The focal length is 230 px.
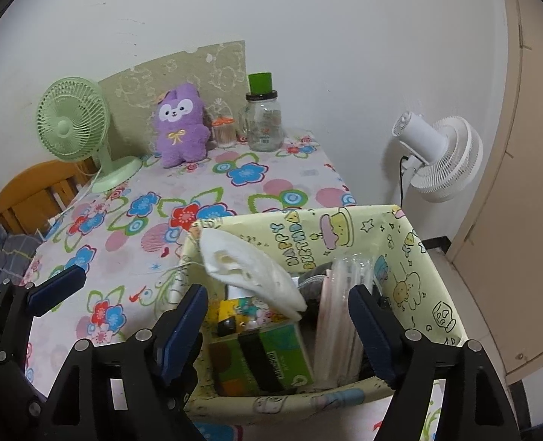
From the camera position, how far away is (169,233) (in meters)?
0.346

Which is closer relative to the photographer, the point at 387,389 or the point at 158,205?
the point at 387,389

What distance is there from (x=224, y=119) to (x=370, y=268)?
49.6 cm

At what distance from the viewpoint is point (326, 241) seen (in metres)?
0.218

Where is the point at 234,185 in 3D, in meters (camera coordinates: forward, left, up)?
(0.437, 0.070, 0.067)

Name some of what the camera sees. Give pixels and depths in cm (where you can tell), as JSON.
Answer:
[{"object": "bin", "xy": [411, 233], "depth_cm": 17.4}, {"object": "clear sleeve", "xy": [345, 308]}]

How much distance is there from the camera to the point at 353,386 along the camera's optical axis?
98mm

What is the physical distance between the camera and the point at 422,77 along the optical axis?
0.536 m

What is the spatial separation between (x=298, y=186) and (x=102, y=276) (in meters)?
0.371

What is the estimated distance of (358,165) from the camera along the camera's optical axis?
2.469ft

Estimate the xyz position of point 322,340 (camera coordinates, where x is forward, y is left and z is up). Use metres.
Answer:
(0.158, -0.039, -0.092)

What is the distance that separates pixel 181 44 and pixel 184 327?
669mm

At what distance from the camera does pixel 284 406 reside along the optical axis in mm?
88

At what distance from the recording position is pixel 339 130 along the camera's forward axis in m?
0.666

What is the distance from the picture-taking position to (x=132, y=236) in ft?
1.145

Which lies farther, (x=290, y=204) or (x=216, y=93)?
(x=216, y=93)

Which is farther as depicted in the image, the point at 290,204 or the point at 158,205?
the point at 158,205

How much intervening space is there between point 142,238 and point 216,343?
0.846ft
